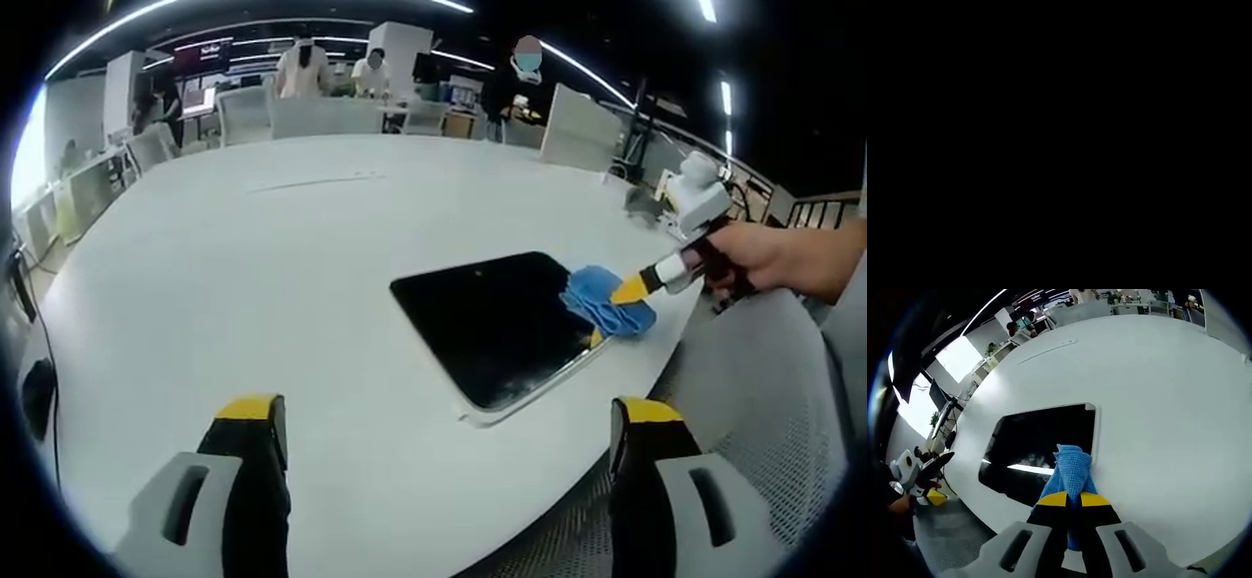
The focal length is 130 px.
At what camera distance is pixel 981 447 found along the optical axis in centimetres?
26.3

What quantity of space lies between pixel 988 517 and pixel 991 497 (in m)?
0.040

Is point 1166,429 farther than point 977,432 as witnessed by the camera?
No

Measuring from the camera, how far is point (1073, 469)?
102 millimetres

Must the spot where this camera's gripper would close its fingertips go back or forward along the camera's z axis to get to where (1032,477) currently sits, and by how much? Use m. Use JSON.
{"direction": "forward", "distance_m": 0.032}

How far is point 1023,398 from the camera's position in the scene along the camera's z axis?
0.929ft

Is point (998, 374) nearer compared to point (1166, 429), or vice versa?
point (1166, 429)

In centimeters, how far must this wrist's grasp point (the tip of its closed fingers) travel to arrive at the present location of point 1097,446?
5.3

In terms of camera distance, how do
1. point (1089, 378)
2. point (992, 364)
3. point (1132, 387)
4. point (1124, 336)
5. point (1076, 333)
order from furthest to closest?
1. point (992, 364)
2. point (1076, 333)
3. point (1124, 336)
4. point (1089, 378)
5. point (1132, 387)

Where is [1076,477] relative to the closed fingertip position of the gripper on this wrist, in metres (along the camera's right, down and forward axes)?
(-0.003, -0.021, -0.029)

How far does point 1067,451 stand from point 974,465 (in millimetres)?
268

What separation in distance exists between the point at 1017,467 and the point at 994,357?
158.61 inches

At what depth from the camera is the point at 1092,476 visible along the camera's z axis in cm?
13.5

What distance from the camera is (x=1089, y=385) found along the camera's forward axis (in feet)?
0.704

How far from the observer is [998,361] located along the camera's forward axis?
2.895m

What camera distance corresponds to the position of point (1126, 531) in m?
0.048

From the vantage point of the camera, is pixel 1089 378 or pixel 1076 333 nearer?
pixel 1089 378

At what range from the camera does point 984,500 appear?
0.179m

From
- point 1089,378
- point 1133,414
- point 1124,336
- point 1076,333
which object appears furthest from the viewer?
point 1076,333

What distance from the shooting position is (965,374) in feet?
10.189

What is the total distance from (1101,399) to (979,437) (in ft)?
1.057

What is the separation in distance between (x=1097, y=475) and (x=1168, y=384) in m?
0.190

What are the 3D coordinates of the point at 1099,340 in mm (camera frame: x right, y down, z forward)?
(112, -316, 325)

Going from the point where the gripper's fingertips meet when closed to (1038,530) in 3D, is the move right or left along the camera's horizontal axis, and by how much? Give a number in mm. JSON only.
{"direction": "left", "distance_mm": 26}

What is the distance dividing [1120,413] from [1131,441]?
0.147 ft

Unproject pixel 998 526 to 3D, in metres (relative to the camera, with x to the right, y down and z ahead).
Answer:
(-0.110, 0.147, 0.143)

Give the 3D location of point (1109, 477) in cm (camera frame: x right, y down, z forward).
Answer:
(4.8, 4.6, 12.7)
